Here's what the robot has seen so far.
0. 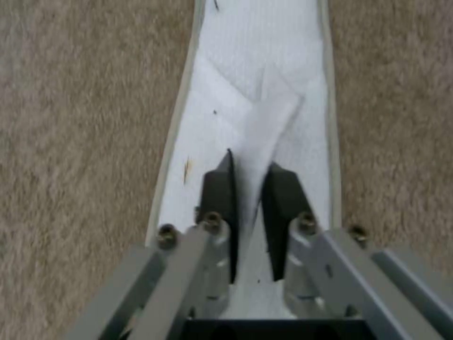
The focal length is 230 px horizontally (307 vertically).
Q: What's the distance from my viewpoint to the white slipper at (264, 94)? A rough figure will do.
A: About 16 centimeters
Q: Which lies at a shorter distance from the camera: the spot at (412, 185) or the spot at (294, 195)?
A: The spot at (294, 195)
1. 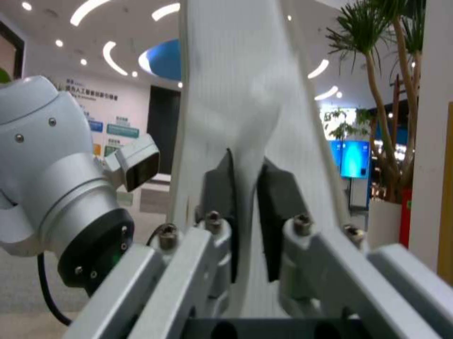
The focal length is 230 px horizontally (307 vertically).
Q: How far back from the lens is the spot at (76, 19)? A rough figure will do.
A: About 504 centimeters
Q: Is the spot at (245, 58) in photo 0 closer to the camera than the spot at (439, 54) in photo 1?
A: Yes
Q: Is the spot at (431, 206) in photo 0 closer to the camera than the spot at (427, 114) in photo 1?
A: Yes
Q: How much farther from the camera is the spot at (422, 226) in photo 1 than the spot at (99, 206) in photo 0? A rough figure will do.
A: 123 centimeters
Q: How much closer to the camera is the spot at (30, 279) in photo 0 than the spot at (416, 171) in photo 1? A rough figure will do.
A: 129 centimeters
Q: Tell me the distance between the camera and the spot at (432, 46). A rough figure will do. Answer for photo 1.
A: About 142 centimeters
